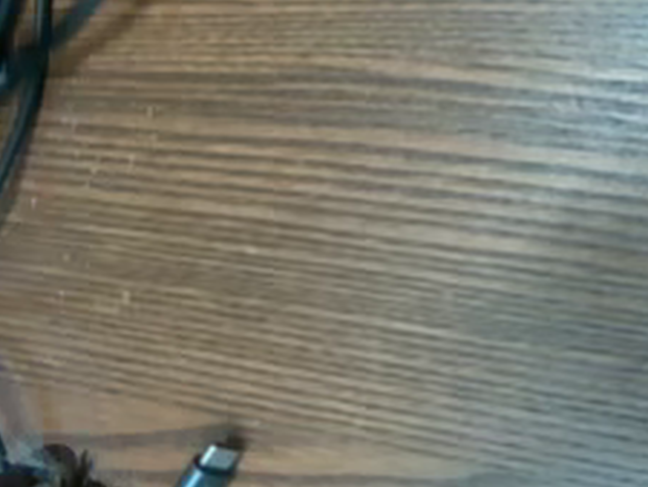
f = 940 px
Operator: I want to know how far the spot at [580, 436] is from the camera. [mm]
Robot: 207 mm.
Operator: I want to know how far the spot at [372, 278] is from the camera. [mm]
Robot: 225 mm.
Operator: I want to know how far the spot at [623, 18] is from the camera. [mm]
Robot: 186 mm.
